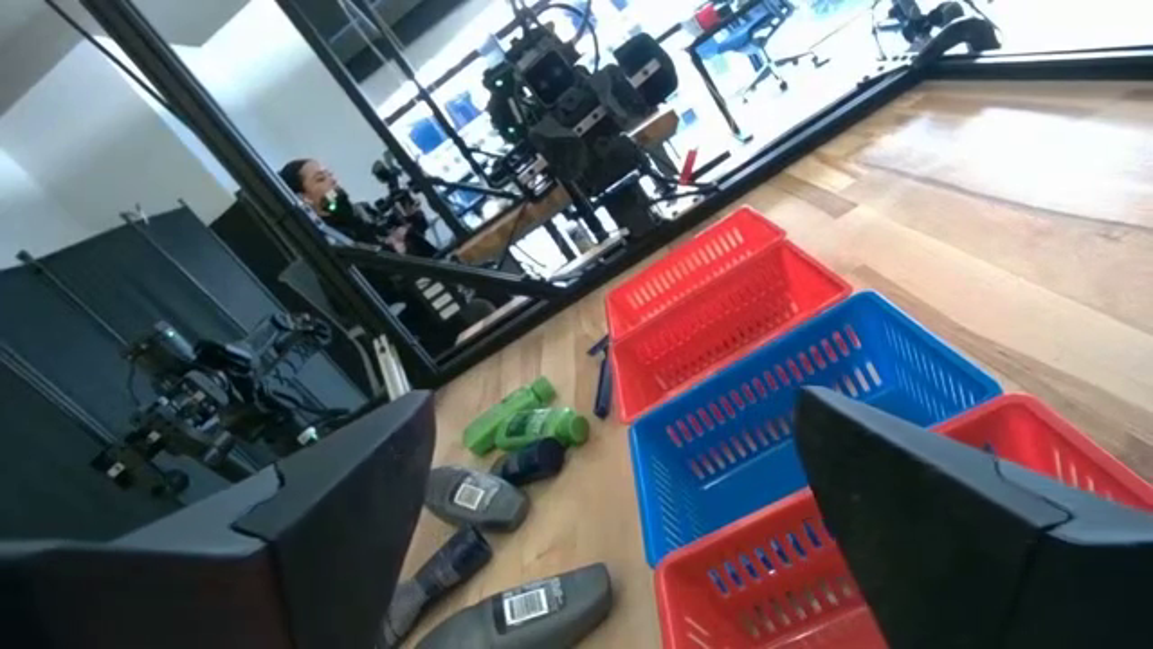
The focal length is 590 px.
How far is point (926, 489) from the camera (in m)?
0.074
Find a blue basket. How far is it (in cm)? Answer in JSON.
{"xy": [717, 469], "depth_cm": 34.5}
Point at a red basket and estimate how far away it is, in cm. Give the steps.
Pixel: (723, 296)
Edge pixels: (611, 358), (798, 249)
Size in the image = √((798 − 611)² + (358 − 249)²) = 216 px
Actual size ≈ 15.1 cm
Depth = focal length × actual size / size in the image = 590 × 15.1 / 216 = 41.2 cm
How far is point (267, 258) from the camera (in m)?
3.620
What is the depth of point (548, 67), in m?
0.567
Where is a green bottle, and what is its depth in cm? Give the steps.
Pixel: (534, 395)
Edge pixels: (467, 447), (548, 381)
Size in the image = √((548 − 467)² + (447 − 381)²) = 104 px
Actual size ≈ 9.8 cm
Depth = focal length × actual size / size in the image = 590 × 9.8 / 104 = 55.6 cm
